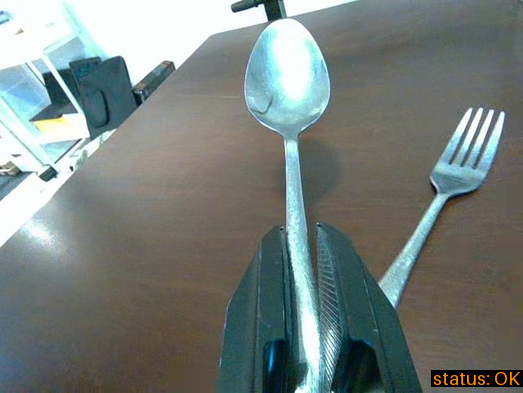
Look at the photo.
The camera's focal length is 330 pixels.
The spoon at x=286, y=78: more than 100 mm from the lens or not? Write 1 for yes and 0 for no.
1

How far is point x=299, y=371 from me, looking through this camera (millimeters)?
72

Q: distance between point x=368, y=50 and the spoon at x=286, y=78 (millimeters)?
173

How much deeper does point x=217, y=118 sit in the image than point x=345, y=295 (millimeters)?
213

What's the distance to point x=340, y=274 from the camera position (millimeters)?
79

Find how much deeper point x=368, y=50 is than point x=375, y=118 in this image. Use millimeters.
79

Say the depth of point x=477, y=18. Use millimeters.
270

